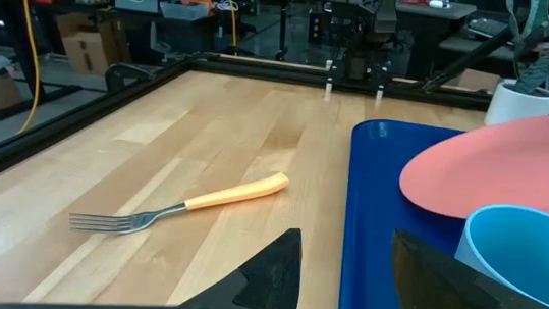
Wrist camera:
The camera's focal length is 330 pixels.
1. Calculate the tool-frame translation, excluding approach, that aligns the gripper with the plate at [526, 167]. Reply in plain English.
You'd move 21.5 cm to the right and 4.5 cm down.
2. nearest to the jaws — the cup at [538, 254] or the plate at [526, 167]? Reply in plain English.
The cup is closer.
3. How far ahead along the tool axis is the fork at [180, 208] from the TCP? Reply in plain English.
About 19.4 cm.
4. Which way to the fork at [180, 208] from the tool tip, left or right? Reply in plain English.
It's left for the fork at [180, 208].
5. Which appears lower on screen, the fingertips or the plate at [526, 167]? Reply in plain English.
The fingertips are lower in the image.
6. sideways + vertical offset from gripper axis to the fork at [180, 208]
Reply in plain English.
Aligning the claw with the fork at [180, 208] in the gripper's own frame takes 14.1 cm to the left and 7.2 cm down.
